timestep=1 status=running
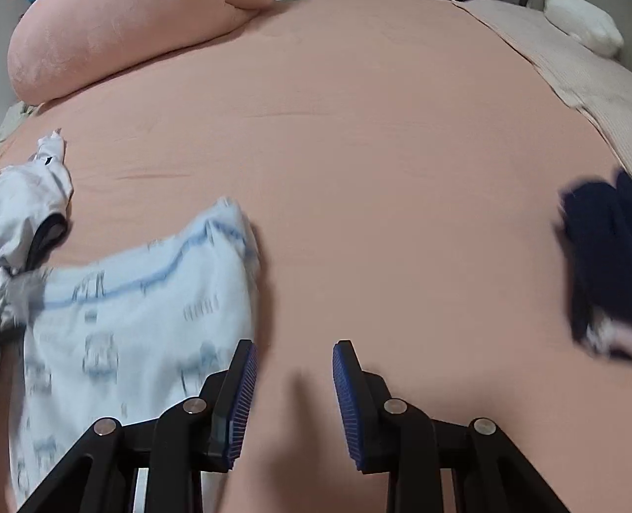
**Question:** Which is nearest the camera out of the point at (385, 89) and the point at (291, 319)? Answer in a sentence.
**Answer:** Depth-wise, of the point at (385, 89) and the point at (291, 319), the nearer is the point at (291, 319).

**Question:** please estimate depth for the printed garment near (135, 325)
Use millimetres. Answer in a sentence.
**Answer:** The printed garment near (135, 325) has a depth from the camera of 173 mm.

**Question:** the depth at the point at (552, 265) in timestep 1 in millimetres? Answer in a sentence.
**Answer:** The estimated depth of the point at (552, 265) in timestep 1 from the camera is 171 mm.

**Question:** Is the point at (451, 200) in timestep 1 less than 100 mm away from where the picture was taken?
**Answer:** no

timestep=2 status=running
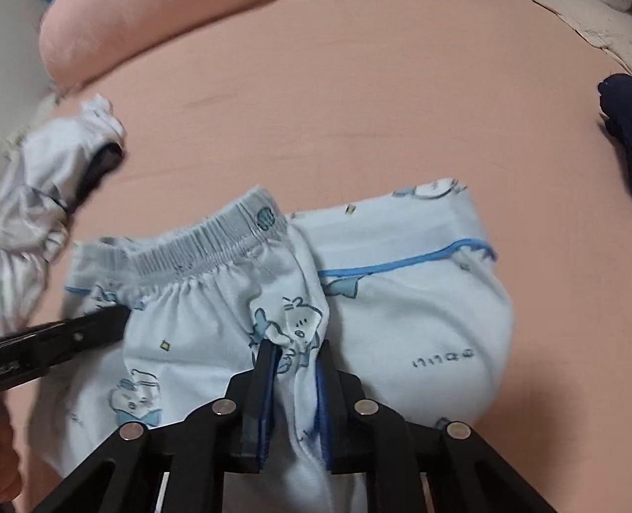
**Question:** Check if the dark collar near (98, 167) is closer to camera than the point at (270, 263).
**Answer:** no

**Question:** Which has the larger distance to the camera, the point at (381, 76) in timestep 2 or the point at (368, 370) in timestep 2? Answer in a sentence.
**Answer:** For the point at (381, 76) in timestep 2 versus the point at (368, 370) in timestep 2, the deeper object is the point at (381, 76) in timestep 2.

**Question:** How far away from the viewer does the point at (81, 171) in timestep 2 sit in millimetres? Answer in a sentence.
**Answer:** From the lens, the point at (81, 171) in timestep 2 is about 244 mm away.

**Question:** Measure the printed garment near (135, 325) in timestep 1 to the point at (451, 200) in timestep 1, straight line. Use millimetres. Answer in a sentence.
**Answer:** The direct distance between the printed garment near (135, 325) in timestep 1 and the point at (451, 200) in timestep 1 works out to 239 mm.

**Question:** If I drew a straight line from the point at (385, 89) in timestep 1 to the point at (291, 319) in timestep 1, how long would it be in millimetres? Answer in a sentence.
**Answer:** From the point at (385, 89) in timestep 1 to the point at (291, 319) in timestep 1 it is 274 mm.

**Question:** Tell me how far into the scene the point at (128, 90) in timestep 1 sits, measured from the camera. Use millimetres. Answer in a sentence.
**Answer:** From where the picture was taken, the point at (128, 90) in timestep 1 is about 431 mm away.

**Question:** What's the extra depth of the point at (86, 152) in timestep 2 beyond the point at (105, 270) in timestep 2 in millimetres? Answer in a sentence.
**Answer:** Along the optical axis, the point at (86, 152) in timestep 2 is offset behind the point at (105, 270) in timestep 2 by 104 mm.

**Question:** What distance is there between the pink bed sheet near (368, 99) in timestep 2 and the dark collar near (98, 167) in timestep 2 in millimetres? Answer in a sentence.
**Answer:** Measured in 3D, the distance from the pink bed sheet near (368, 99) in timestep 2 to the dark collar near (98, 167) in timestep 2 is 277 mm.

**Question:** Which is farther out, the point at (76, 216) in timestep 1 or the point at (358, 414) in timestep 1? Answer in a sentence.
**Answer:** Looking at the point at (76, 216) in timestep 1 and the point at (358, 414) in timestep 1, the one further back is the point at (76, 216) in timestep 1.

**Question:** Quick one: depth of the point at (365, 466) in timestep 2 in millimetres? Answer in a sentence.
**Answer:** The z-distance from the camera to the point at (365, 466) in timestep 2 is 62 mm.

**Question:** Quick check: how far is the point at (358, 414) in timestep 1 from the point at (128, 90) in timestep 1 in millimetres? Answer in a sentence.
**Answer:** The estimated distance from the point at (128, 90) in timestep 1 to the point at (358, 414) in timestep 1 is 620 mm.

